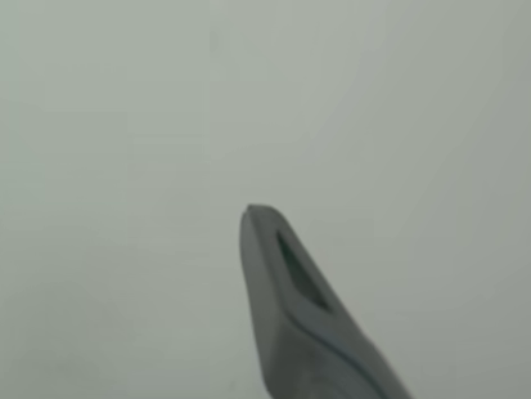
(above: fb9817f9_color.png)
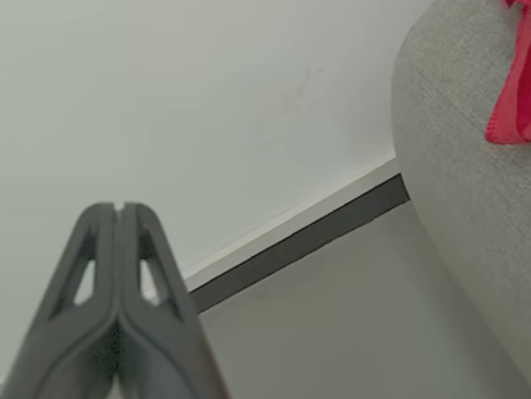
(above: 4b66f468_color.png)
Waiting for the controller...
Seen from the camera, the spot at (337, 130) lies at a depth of seven hundred thirty-six millimetres.
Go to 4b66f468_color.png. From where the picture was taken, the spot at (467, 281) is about four hundred eleven millimetres away.
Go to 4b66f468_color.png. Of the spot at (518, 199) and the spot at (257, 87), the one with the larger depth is the spot at (257, 87).
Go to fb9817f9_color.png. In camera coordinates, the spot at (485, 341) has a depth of six hundred fifty-four millimetres.
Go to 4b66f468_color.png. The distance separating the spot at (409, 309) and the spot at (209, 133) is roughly two hundred eighty-two millimetres.
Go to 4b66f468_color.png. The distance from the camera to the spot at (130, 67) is six hundred forty-one millimetres.
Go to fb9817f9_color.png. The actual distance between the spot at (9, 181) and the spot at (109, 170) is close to one hundred one millimetres.
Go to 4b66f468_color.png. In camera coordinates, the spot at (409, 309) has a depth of seven hundred six millimetres.
